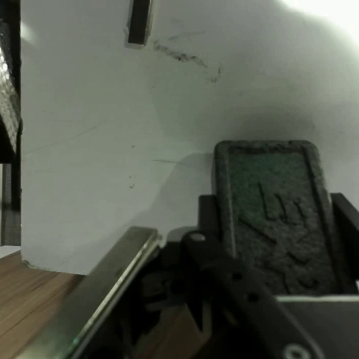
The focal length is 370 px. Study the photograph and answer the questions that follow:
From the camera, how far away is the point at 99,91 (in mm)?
221

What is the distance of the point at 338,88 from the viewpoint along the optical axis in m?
0.19

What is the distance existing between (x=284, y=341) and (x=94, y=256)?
17.3cm

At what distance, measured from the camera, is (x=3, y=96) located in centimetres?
25.4

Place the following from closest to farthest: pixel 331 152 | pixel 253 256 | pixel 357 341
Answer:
pixel 357 341
pixel 253 256
pixel 331 152

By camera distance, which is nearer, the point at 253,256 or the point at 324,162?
the point at 253,256

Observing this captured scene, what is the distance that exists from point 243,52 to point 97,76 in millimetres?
86

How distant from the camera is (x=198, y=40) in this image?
0.21 metres

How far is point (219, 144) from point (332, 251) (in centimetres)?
6.7

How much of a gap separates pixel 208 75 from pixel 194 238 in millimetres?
117

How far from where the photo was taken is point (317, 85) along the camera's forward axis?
7.66 inches

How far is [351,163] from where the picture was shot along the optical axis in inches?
7.62

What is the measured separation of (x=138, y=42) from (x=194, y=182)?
3.42 inches

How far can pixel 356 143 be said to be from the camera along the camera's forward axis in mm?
192

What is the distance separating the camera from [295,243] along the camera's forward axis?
135mm

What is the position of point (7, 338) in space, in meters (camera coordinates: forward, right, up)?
(0.690, -0.309, -0.287)

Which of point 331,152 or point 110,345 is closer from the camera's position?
point 110,345

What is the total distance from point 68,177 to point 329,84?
161 mm

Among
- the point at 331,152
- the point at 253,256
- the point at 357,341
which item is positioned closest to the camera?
the point at 357,341

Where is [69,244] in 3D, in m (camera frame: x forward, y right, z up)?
(0.231, -0.067, -0.040)

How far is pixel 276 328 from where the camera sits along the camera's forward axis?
0.244 feet

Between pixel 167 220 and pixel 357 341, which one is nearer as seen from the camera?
pixel 357 341

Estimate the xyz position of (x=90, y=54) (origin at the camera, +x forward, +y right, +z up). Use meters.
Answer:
(0.221, -0.052, 0.073)
